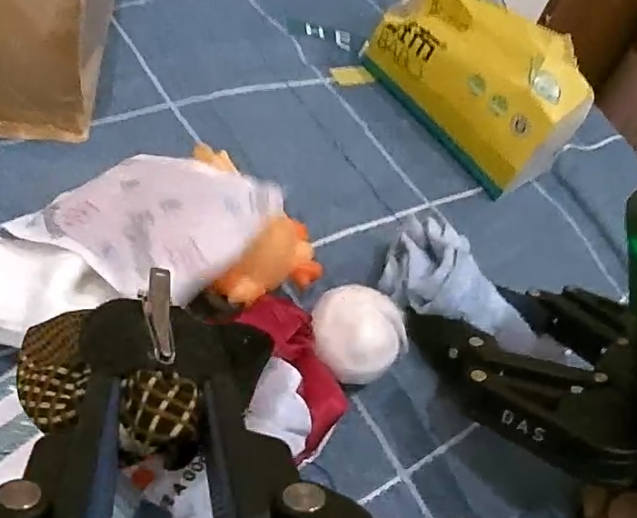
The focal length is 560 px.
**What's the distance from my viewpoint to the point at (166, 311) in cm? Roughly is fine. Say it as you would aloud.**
thirteen centimetres

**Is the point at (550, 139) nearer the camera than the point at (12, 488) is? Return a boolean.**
false

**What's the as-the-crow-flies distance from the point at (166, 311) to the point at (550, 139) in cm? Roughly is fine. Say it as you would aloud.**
thirty-two centimetres

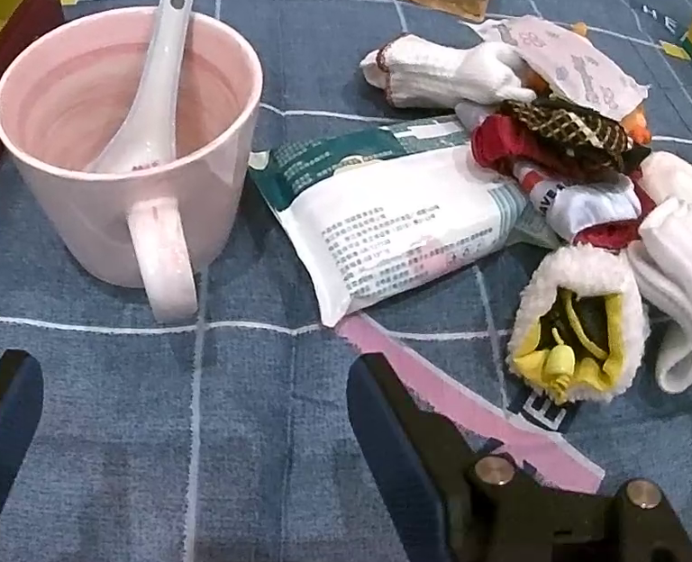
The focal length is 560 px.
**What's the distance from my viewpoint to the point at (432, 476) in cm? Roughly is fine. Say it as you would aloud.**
eight centimetres

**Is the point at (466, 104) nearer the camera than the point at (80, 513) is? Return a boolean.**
false

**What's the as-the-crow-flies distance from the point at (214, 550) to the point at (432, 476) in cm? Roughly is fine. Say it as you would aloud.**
eleven centimetres

